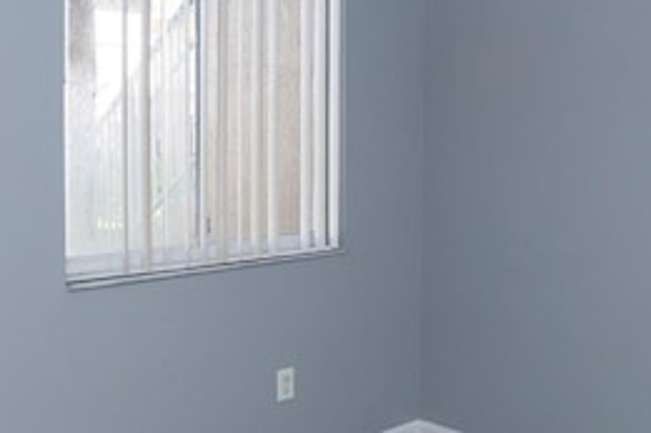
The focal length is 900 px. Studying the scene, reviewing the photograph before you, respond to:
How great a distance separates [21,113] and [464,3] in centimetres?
181

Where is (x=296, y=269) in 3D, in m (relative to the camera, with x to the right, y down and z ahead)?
(-0.10, 0.20, 3.51)

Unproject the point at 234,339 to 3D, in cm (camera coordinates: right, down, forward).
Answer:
(-32, 44, 335)

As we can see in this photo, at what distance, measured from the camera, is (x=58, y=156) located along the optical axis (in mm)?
2862

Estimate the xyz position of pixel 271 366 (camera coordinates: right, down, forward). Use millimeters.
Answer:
(-189, 557, 3462)

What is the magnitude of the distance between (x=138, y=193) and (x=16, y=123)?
0.45 metres

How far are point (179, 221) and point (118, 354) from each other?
0.47 metres

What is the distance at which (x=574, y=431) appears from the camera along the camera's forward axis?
3412mm

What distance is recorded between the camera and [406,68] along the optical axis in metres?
3.81

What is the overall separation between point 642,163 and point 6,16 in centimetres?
213

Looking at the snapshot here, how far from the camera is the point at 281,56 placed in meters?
3.40

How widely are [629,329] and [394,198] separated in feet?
3.72

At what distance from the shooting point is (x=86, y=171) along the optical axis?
2.96 m

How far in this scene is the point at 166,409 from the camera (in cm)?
318

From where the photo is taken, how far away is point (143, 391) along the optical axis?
313 cm

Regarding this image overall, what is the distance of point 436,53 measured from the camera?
381 centimetres

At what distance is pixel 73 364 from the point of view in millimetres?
2969
